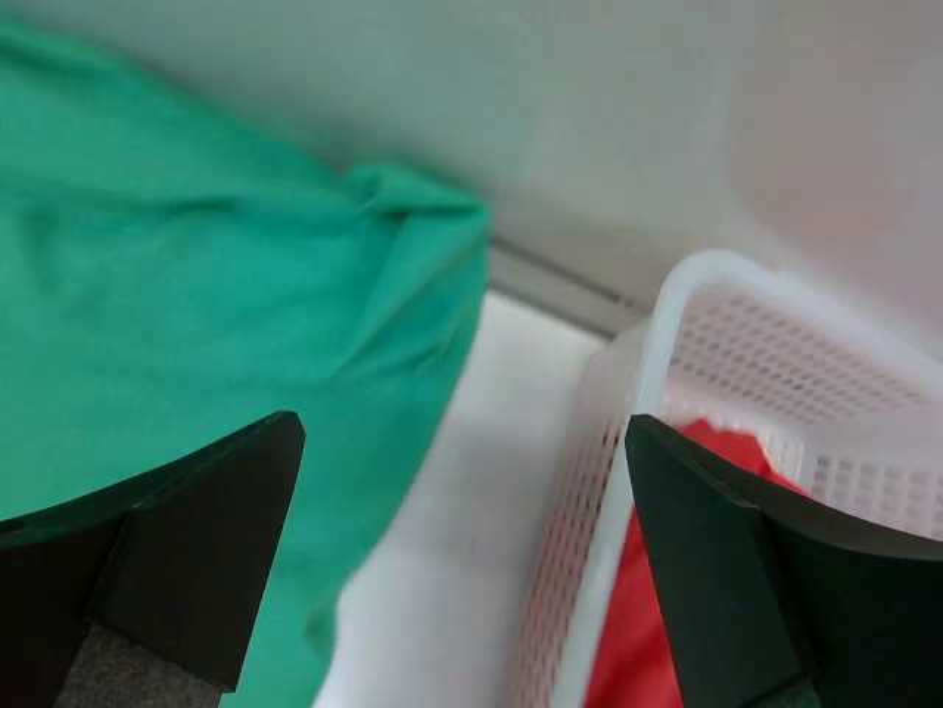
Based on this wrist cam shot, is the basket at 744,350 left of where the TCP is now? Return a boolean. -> False
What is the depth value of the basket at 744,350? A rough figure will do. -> Roughly 13 inches.
